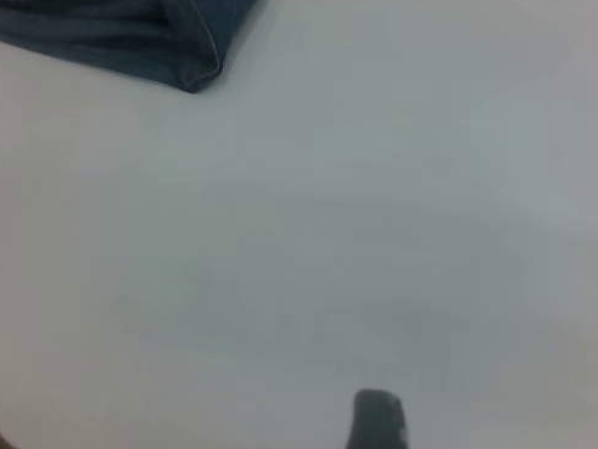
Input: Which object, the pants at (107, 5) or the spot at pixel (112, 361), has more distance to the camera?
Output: The pants at (107, 5)
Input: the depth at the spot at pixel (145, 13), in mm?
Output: 525 mm
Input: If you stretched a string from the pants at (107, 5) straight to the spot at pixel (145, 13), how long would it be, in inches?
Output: 1.1 in
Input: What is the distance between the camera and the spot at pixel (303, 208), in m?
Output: 0.464 m
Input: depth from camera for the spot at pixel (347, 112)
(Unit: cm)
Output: 50.2 cm
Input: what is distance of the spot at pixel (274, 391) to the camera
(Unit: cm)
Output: 40.5 cm
